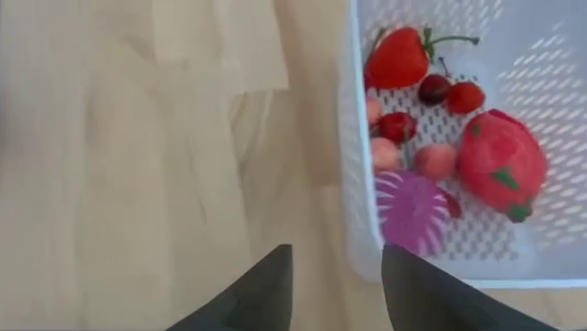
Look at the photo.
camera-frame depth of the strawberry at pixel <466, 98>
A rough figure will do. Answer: 9 in.
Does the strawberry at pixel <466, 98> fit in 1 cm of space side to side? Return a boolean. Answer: False
